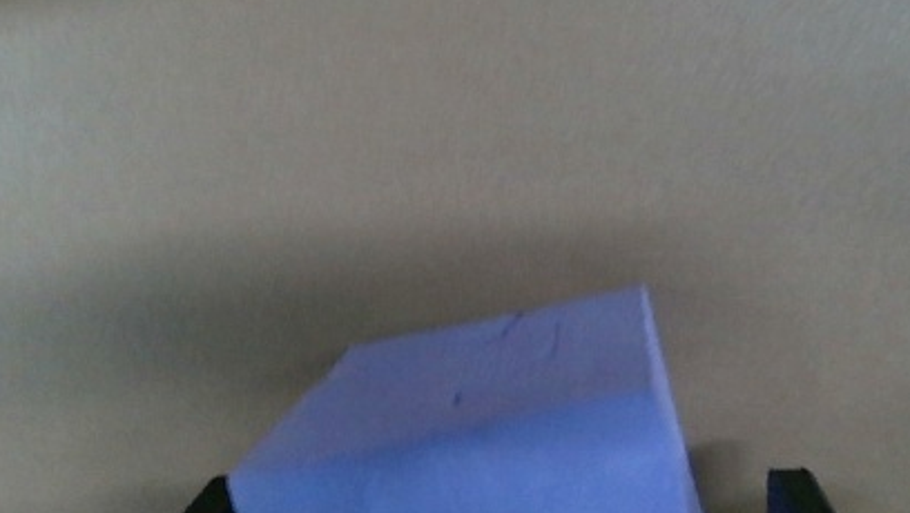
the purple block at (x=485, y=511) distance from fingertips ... 0.052 m
